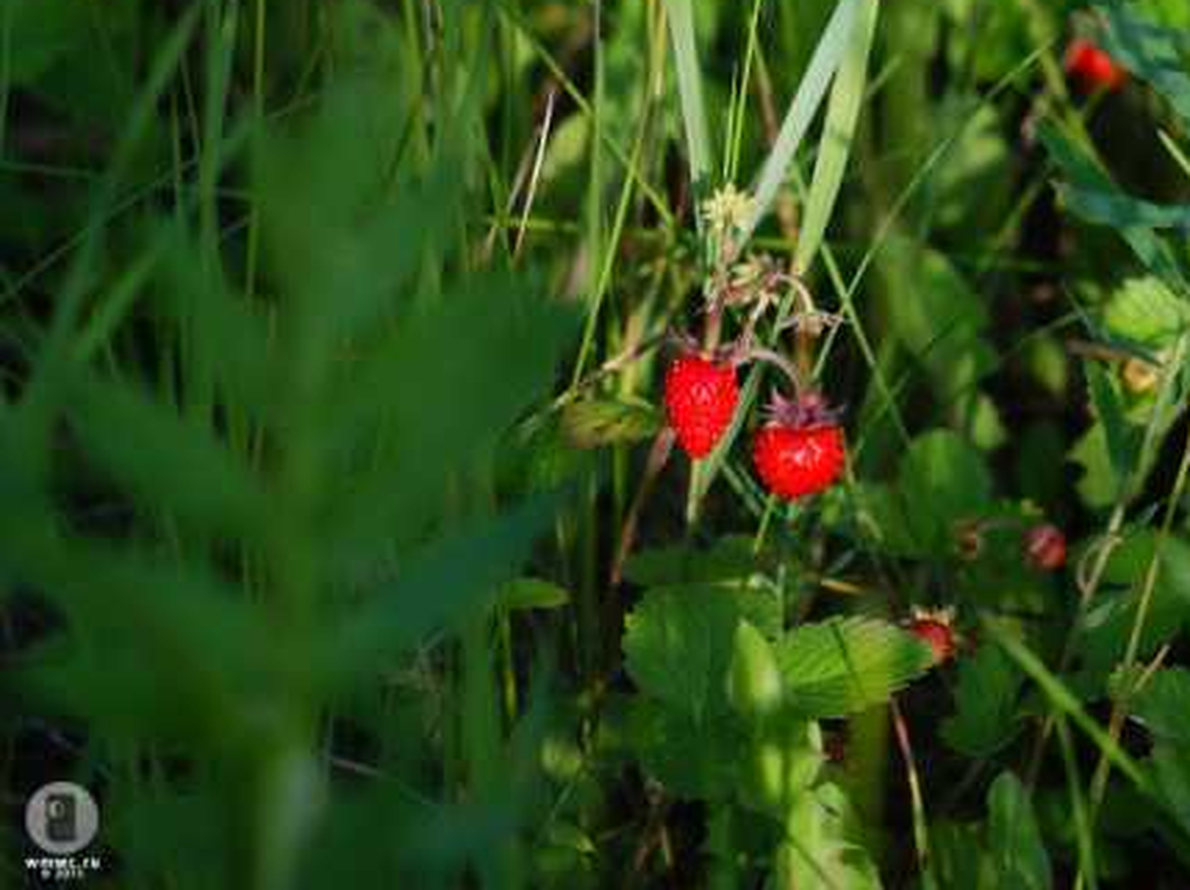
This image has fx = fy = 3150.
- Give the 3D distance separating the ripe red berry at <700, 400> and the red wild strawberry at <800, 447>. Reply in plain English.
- Measured in 3D, the distance from the ripe red berry at <700, 400> to the red wild strawberry at <800, 447> is 1.7 cm.
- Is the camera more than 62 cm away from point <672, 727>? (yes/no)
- No
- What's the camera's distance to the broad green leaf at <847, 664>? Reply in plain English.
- From the viewpoint of this photo, the broad green leaf at <847, 664> is 44.2 cm away.
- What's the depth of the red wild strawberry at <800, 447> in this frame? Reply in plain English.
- The camera is separated from the red wild strawberry at <800, 447> by 44.7 cm.
